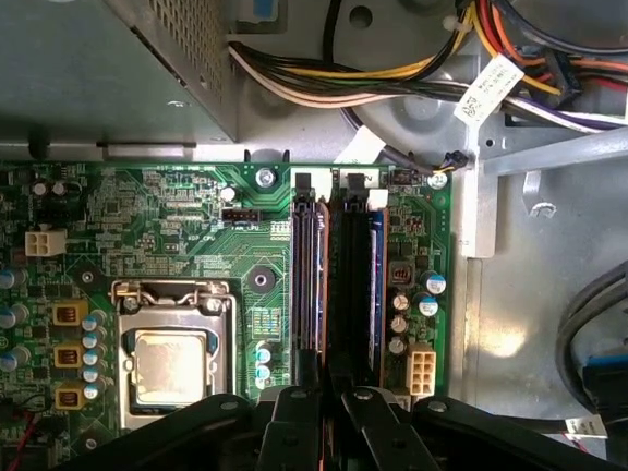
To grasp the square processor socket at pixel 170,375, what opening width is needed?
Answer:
Just about 30 mm.
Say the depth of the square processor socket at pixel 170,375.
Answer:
Close to 184 mm.
